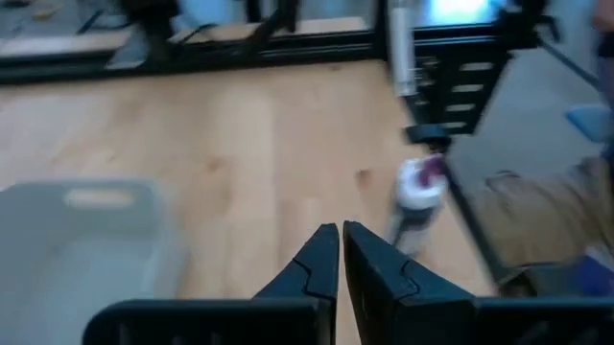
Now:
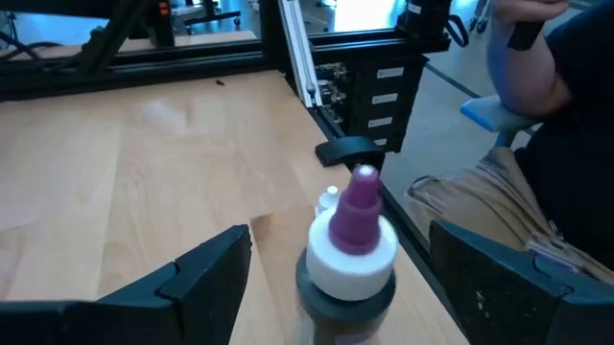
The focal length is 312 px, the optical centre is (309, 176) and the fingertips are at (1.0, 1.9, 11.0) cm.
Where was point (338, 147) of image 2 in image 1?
[420, 130]
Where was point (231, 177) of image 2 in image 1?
[343, 143]
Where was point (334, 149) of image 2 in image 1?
[417, 131]
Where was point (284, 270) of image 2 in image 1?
[377, 201]
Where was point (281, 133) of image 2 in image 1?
[377, 114]
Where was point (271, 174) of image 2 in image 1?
[369, 144]
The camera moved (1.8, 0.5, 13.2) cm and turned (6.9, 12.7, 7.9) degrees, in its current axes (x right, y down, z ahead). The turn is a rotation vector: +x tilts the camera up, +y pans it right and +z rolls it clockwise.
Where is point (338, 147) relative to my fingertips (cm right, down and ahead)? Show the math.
Match in image 1: (420, 130)
Lens distortion: small
Without the rotation = (420, 130) rotated by (-6.9, -12.7, -7.9) degrees = (342, 160)
Disparity in y = 160 - 147 = 13 px
Pixels from centre = 160 - 176 = -16 px
Depth = (focal length * move down - pixels from centre * move ahead) / disparity = (312 * 0.5 - (-16) * 13.2) / 13 = (156 - (-211.2)) / 13 = 367.2 / 13 = 28.2 cm
Right of the camera = (x - centre x) * depth / focal length = (338 - 309) * 28.2 / 312 = 2.6 cm
Down from the camera = (y - centre y) * depth / focal length = (147 - 176) * 28.2 / 312 = -2.6 cm
From the fingertips = (right, down, depth) - fingertips = (2.6, -2.6, 28.2) - (1.0, 1.9, 11.0) = (1.6, -4.5, 17.2) cm
Would the fingertips close on that exact spot? no
